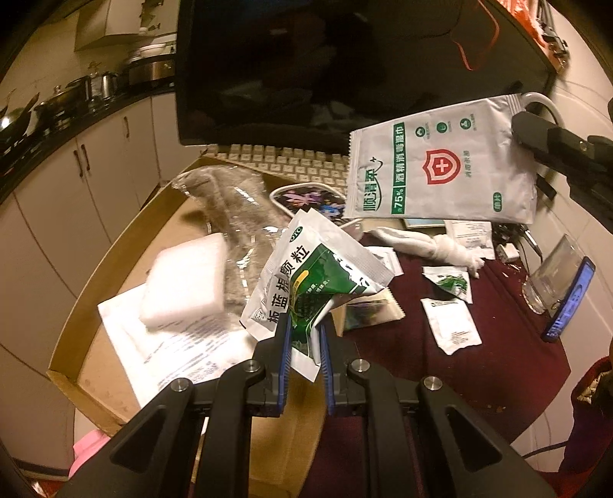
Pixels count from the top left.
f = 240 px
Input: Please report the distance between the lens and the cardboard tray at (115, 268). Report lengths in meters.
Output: 0.168 meters.
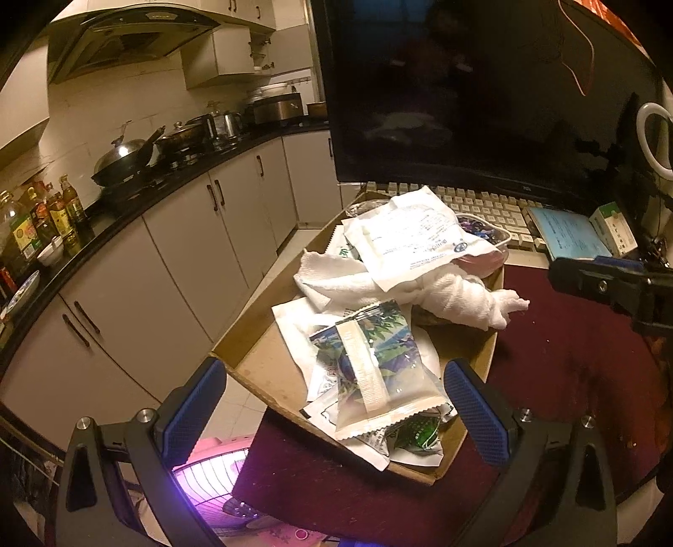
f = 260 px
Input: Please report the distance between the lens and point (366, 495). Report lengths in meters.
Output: 0.142 meters.
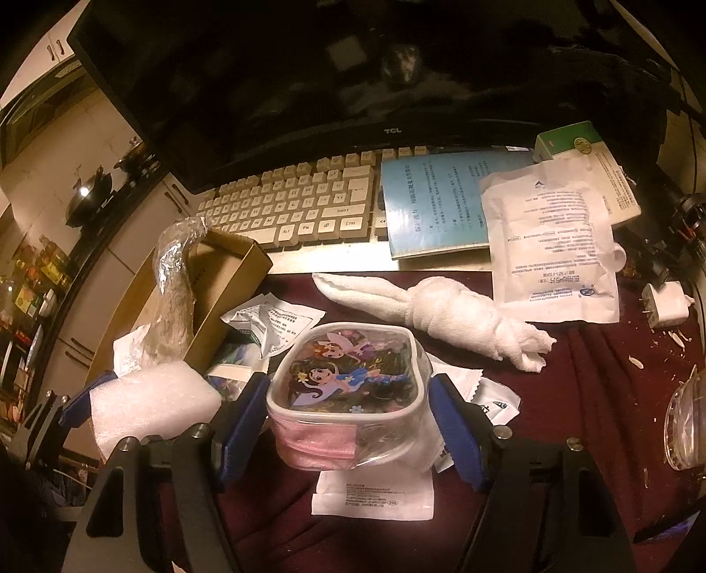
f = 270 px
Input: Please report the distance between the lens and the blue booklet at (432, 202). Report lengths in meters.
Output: 0.226 meters.
